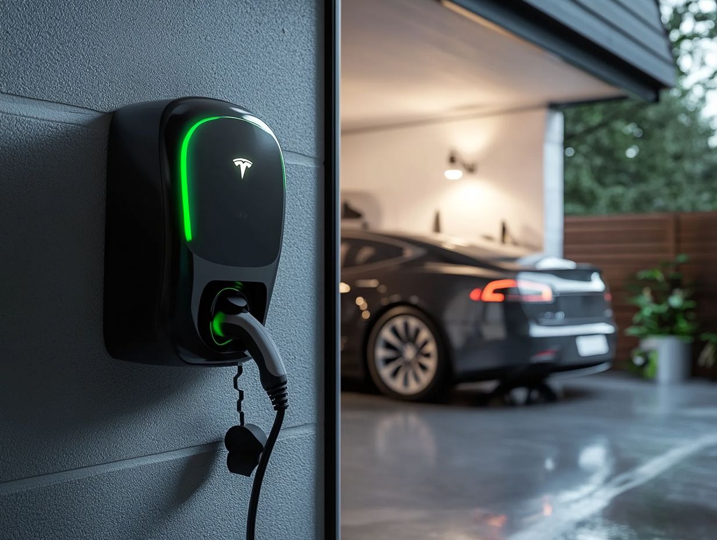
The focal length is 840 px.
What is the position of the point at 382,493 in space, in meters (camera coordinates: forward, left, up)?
(3.40, -0.10, -0.90)

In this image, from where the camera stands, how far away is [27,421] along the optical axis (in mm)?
1380

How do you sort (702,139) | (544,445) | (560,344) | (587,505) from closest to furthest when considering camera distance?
(587,505) < (544,445) < (560,344) < (702,139)

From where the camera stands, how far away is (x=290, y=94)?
6.18 feet

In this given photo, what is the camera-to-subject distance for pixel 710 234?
26.4 feet

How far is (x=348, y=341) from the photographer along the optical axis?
19.9 ft

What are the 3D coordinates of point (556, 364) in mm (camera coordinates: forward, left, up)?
(5652, -1331, -635)

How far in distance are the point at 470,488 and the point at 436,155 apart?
495cm

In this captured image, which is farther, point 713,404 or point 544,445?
point 713,404

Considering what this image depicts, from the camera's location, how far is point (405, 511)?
3.14 m

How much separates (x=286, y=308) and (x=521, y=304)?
380cm

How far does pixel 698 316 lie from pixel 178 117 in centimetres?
746

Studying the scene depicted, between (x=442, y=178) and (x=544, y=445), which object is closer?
(x=544, y=445)

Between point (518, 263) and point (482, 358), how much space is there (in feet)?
2.22

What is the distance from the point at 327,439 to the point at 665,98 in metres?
19.3

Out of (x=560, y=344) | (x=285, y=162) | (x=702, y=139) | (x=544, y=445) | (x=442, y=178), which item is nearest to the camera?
(x=285, y=162)

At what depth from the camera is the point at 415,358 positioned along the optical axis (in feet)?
19.1

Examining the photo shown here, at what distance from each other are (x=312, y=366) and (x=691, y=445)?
3222 millimetres

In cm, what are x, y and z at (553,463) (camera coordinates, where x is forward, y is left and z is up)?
(399, -92, -92)

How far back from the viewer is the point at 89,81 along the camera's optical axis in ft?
4.86

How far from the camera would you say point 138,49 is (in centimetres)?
156

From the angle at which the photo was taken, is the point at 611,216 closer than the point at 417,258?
No

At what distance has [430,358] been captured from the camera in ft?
18.8
